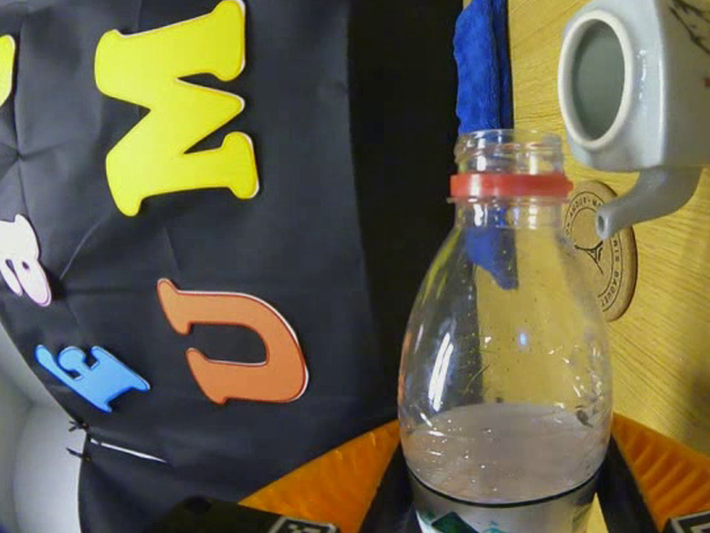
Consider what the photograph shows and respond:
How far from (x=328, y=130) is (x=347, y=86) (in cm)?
7.6

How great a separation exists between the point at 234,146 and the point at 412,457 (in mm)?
600

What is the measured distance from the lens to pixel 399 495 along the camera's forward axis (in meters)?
0.105

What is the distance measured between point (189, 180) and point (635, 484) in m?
0.695

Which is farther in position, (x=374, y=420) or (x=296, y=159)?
(x=374, y=420)

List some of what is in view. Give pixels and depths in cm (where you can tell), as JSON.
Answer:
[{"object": "clear water bottle", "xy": [506, 357]}, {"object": "round coaster", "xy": [605, 254], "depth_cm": 21.1}, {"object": "towel", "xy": [484, 54], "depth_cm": 35.8}, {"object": "white flowered teapot", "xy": [681, 80]}]

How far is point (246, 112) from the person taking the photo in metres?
0.580

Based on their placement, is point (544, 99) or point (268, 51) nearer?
point (544, 99)

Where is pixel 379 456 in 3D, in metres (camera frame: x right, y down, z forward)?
(0.003, 0.063, 0.114)

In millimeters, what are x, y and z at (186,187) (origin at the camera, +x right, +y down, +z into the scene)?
(-288, -136, 648)

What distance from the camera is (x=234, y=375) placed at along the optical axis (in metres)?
0.811

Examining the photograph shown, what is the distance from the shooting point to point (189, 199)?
662 millimetres

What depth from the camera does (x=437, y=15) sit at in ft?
1.654

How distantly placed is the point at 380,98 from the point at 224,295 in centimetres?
45.8

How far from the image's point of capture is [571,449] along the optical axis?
0.083 meters

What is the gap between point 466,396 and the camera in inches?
3.53

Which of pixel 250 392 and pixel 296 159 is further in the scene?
pixel 250 392

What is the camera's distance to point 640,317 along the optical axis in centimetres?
18.9
